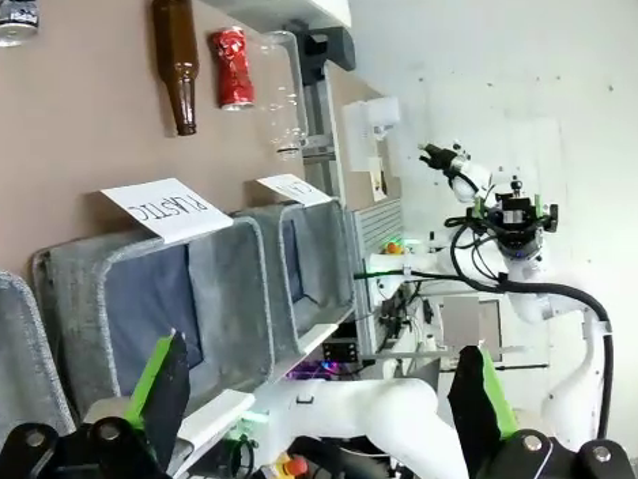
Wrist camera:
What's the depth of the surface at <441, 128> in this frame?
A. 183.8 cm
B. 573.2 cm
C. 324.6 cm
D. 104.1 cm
C
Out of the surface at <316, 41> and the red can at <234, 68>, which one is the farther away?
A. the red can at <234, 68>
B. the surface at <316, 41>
B
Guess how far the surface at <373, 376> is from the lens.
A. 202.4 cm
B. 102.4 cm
A
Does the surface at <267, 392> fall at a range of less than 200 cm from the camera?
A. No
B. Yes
B
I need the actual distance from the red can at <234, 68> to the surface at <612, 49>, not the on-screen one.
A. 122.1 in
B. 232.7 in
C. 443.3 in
A
